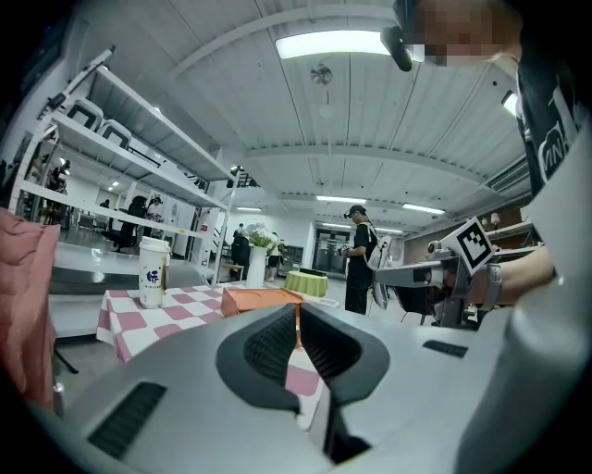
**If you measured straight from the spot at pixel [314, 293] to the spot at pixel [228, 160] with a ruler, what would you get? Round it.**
around 2.6 meters

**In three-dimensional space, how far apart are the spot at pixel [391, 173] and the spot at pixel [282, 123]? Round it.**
around 2.3 meters

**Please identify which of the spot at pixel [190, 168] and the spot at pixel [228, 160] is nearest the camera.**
the spot at pixel [190, 168]

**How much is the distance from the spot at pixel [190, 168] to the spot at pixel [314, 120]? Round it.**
around 1.9 meters

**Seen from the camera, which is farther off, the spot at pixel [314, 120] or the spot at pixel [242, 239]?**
the spot at pixel [242, 239]

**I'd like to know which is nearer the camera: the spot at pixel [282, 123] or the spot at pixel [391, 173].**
the spot at pixel [282, 123]

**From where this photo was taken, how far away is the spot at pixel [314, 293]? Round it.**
around 1.8 meters

